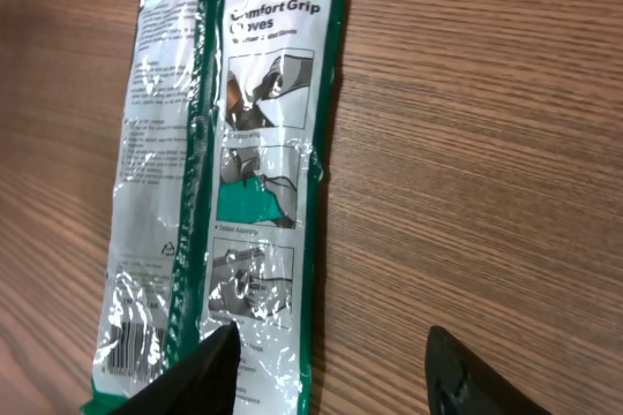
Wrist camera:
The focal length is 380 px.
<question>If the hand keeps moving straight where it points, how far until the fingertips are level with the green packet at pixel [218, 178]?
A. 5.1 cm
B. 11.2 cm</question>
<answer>B.</answer>
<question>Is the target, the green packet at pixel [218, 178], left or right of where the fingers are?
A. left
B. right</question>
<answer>A.</answer>
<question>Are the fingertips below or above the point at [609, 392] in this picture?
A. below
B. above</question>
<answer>B.</answer>
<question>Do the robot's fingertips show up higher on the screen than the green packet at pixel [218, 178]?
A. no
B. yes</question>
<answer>A.</answer>
